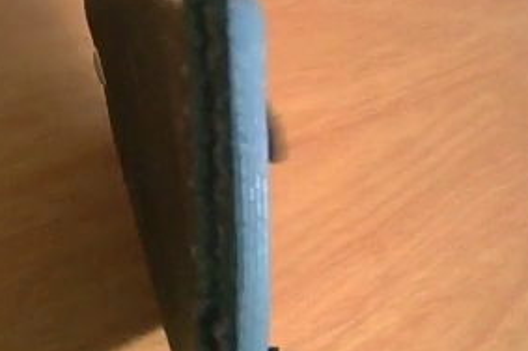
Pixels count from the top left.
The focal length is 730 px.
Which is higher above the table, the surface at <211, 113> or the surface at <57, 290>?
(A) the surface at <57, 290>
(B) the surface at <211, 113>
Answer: (B)
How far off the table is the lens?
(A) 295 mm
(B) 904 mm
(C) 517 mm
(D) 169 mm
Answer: (D)
